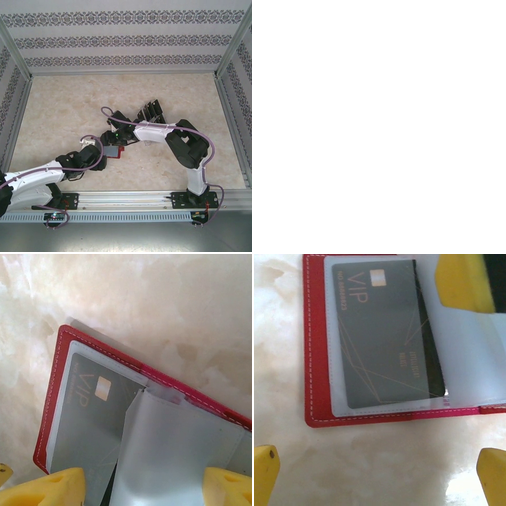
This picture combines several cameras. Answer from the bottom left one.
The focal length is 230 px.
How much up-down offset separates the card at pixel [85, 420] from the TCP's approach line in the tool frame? Looks like 0.4 cm up.
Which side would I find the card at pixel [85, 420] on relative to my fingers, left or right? Left!
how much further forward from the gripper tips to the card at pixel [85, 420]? It's 3.8 cm.
